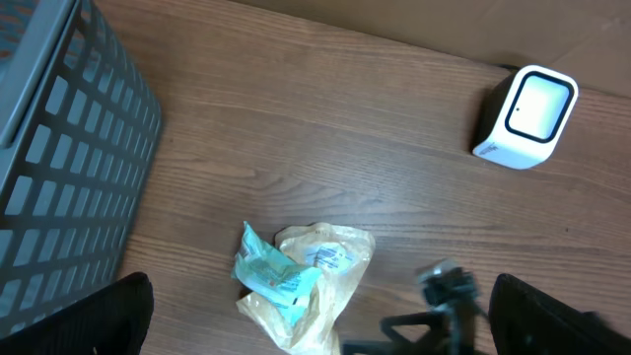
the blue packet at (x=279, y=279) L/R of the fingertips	Left.
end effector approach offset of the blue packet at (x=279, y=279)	0.212 m.
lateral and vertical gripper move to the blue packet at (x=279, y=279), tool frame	0.044 m to the left / 0.198 m down.
